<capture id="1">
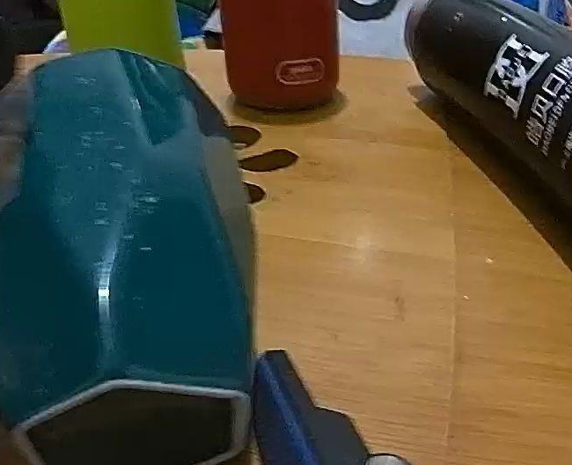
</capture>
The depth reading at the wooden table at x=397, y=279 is 0.171 meters.
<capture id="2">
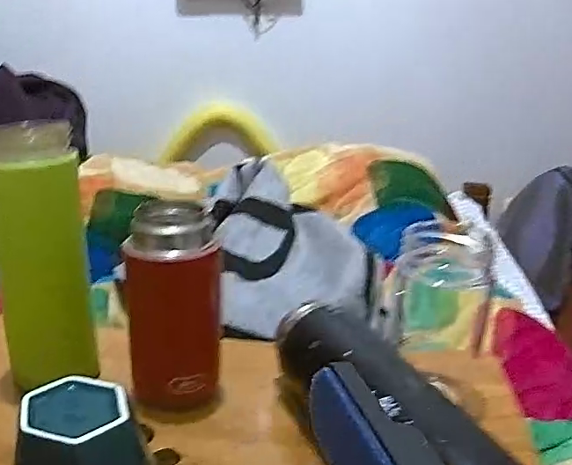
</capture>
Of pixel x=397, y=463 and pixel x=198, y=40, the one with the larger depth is pixel x=198, y=40.
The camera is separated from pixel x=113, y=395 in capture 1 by 0.080 meters.
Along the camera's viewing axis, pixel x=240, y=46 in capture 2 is 1.758 meters out.
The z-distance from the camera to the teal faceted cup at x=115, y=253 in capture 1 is 0.086 meters.
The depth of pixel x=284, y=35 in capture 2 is 1.743 meters.
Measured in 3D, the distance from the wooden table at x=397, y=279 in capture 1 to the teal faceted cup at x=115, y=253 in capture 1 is 0.107 meters.
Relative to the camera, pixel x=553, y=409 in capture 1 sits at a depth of 0.131 meters.
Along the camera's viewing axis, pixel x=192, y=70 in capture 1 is 0.326 meters out.
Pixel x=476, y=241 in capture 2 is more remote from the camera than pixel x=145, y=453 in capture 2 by 0.127 meters.
